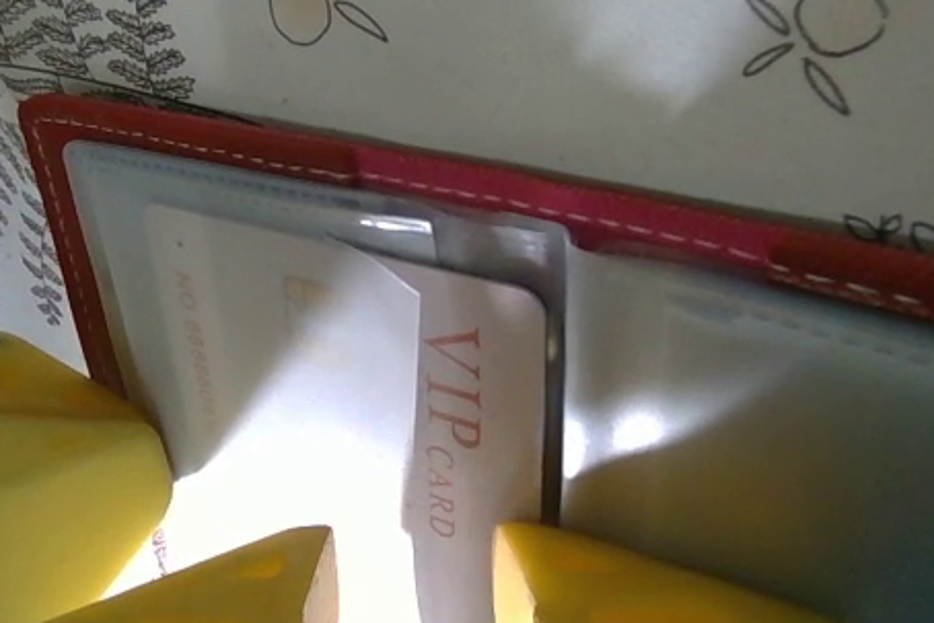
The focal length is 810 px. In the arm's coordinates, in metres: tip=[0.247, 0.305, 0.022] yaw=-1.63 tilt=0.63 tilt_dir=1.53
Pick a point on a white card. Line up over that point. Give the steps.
White card: at (457, 463)
Going straight down, the gripper lands at: (448, 533)
Offset right in the image ≈ 0.001 m
Offset up in the image ≈ 0.011 m
Image right, in the arm's axes = (cos(yaw), sin(yaw)) = (cos(-1.63), sin(-1.63)) = (-0.059, -0.998)
Image up, in the arm's axes = (-sin(yaw), cos(yaw)) = (0.998, -0.059)
Move = offset right × image right + offset up × image up = 0.001 × (-0.059, -0.998) + 0.011 × (0.998, -0.059) = (0.011, -0.002) m
Goal = tip + move = (0.247, 0.305) + (0.011, -0.002) = (0.258, 0.303) m
Length of the move = √(0.011² + (-0.002)²) = 0.011 m
Lined up already (within 0.02 m)? 0.011 < 0.02, so yes
